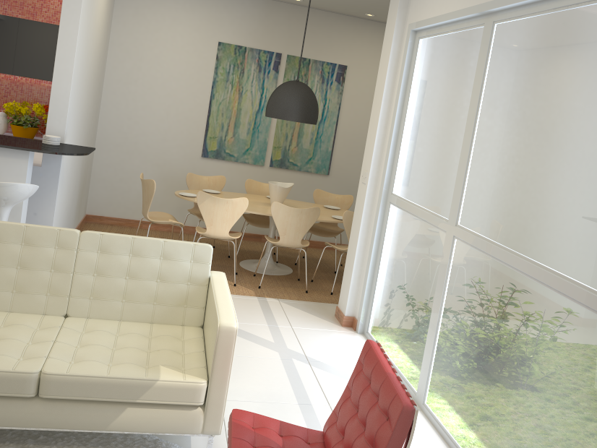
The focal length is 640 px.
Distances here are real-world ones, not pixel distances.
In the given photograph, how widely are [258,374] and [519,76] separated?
261cm

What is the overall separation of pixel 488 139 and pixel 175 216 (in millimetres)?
5395

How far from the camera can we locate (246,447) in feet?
9.25

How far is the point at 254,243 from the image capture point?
28.1 feet

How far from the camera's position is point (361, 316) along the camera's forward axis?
565 cm

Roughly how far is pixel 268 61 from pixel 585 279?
6.12 meters

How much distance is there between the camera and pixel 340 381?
4630 mm

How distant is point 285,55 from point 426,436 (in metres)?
5.62

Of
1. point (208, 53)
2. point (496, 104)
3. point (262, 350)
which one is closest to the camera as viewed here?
point (496, 104)

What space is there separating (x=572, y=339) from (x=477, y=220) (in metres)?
1.13

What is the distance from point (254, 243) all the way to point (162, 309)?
15.3 ft

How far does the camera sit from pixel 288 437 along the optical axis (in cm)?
305

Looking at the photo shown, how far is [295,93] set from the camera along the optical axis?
22.5 feet

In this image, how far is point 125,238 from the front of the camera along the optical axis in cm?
390

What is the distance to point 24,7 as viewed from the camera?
761 cm

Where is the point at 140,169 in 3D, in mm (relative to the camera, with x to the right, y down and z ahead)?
(-2017, -703, 8251)

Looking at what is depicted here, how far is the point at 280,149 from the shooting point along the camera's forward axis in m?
8.51

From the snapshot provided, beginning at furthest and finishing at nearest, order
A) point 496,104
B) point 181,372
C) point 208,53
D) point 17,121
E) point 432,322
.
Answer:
1. point 208,53
2. point 17,121
3. point 432,322
4. point 496,104
5. point 181,372

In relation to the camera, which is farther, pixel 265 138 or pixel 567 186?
pixel 265 138

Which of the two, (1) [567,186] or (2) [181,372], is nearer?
(1) [567,186]

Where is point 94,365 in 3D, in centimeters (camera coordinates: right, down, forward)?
(-100, 69, 327)

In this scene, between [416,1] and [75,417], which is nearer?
[75,417]

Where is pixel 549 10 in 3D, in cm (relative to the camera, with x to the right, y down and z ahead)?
(136, -115, 332)
